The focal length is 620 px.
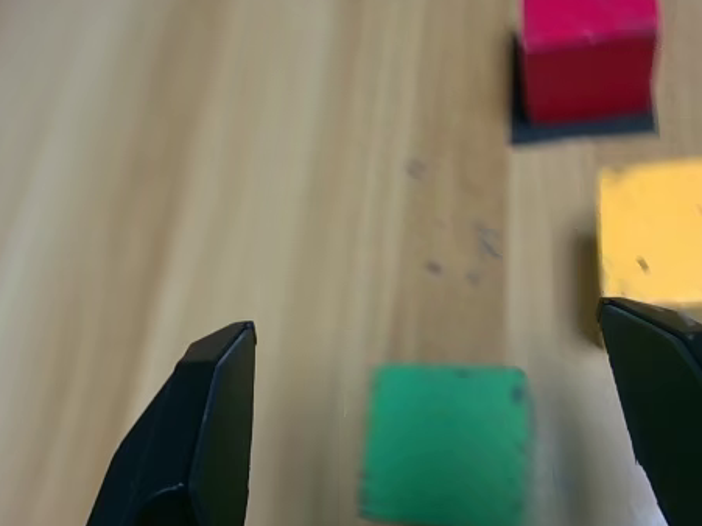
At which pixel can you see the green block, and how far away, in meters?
[450,447], 0.147 meters

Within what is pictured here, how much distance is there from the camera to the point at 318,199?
245 mm

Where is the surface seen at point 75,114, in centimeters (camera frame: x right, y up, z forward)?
(-13.7, 7.4, 31.1)

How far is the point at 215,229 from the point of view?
254 mm

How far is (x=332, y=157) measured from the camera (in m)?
0.252

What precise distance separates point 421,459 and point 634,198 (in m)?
0.088

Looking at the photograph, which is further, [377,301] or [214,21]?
[214,21]

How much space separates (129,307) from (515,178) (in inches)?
6.26

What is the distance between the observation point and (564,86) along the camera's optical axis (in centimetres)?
20.8

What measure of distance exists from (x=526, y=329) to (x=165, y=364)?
13.3 cm

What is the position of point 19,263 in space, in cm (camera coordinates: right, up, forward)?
(-15.1, -0.1, 28.0)

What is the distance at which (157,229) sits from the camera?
0.865 feet

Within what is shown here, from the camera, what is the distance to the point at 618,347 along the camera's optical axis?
0.111 metres

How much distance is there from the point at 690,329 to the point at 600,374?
9.5 cm

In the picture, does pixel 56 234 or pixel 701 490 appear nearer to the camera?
pixel 701 490

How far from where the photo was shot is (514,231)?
0.213m

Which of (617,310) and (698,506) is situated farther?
(617,310)

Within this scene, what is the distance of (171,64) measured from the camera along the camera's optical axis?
0.305 meters
